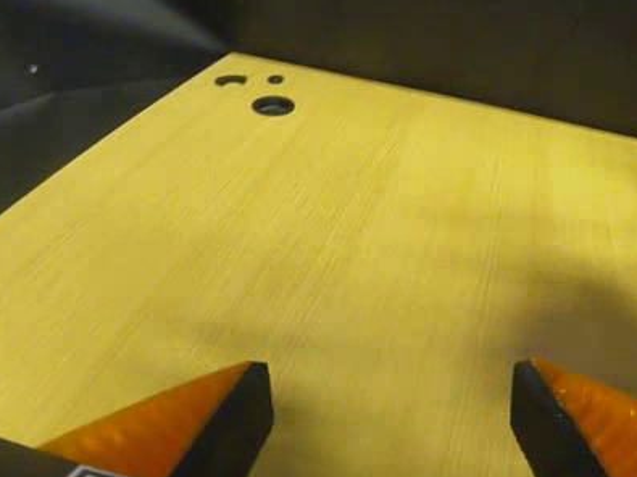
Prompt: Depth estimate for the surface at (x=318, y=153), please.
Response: Approx. 562 mm

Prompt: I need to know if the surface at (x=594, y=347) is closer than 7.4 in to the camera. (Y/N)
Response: N

